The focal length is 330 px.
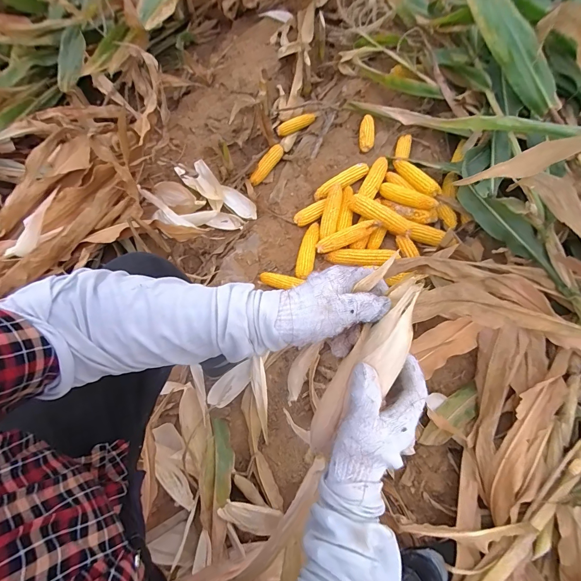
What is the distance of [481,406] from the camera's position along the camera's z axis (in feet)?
2.448

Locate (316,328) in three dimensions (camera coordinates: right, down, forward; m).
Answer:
(0.026, 0.038, 0.326)

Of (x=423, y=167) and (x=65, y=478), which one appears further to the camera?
(x=423, y=167)

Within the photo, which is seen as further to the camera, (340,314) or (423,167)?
(423,167)

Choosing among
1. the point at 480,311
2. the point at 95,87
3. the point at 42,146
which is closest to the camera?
the point at 480,311

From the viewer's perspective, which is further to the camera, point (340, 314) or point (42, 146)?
point (42, 146)

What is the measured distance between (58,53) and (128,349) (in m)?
1.320

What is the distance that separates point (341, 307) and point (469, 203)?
806 millimetres

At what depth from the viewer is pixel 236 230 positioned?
1.066m

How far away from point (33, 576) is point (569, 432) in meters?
0.902

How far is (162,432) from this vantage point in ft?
2.496

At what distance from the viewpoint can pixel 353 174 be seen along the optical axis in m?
1.041

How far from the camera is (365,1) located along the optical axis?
1338 mm

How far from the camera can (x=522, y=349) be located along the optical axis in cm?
74.8

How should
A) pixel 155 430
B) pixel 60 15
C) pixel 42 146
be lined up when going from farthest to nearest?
1. pixel 60 15
2. pixel 42 146
3. pixel 155 430

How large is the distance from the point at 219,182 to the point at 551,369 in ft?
3.506

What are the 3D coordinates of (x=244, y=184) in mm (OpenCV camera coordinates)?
(-161, -370, 1142)

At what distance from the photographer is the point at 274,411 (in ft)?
2.676

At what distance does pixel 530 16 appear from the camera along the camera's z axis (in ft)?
3.468

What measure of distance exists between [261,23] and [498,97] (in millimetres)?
956

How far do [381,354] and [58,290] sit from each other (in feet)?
1.046

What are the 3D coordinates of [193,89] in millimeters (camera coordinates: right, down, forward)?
(-376, -775, 1264)

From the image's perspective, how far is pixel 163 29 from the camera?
136.3 cm
